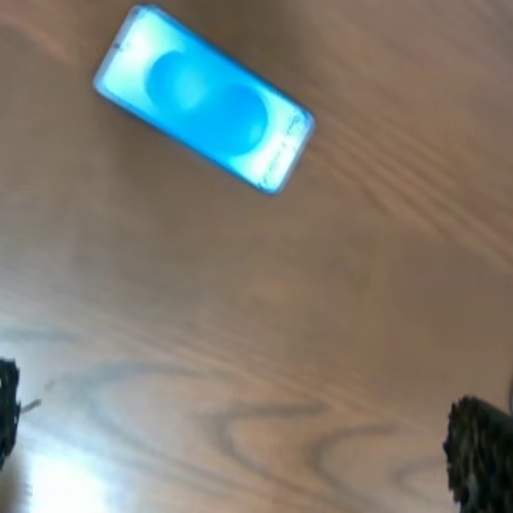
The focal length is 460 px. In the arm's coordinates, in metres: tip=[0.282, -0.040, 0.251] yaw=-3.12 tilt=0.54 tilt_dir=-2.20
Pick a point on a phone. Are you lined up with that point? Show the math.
Phone: pixel (167, 77)
Spot straight below the gripper: (108, 289)
Offset right in the image ≈ 0.040 m
Offset up in the image ≈ 0.157 m
Image right, in the arm's axes = (cos(yaw), sin(yaw)) = (cos(-3.12), sin(-3.12)) = (-1.000, -0.022)
Image up, in the arm's axes = (-sin(yaw), cos(yaw)) = (0.022, -1.000)
Move = offset right · image right + offset up · image up = 0.040 · (-1.000, -0.022) + 0.157 · (0.022, -1.000) = (-0.037, -0.158) m
Target = tip + move = (0.282, -0.040) + (-0.037, -0.158) = (0.245, -0.198) m
Distance to move = √((-0.037)² + (-0.158)²) = 0.162 m
Lined up (within 0.02 m)? 0.162 ≥ 0.02, so no
